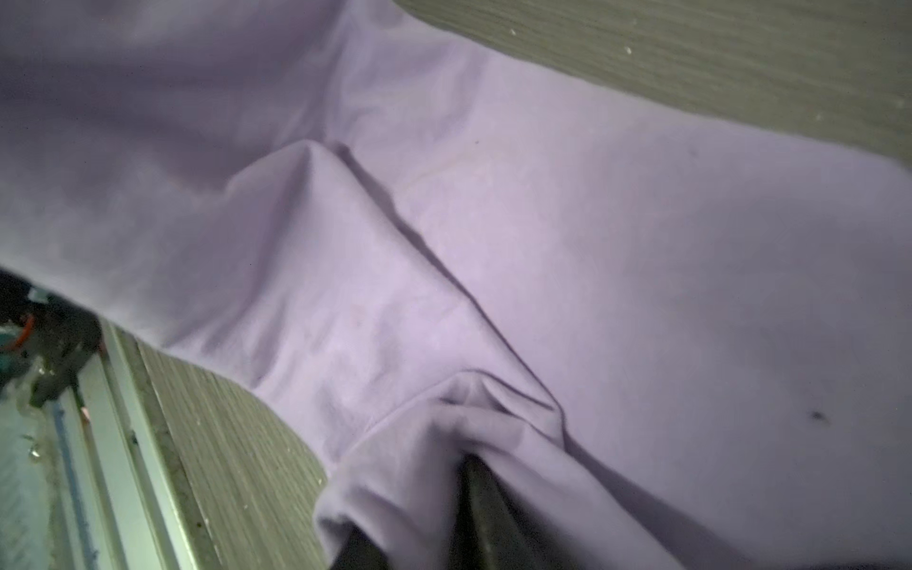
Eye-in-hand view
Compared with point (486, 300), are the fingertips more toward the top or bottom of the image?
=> Bottom
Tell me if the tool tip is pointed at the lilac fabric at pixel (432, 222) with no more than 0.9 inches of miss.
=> No
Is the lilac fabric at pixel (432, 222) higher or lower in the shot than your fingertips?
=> Higher
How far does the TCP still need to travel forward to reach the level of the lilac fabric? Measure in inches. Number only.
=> 2.5
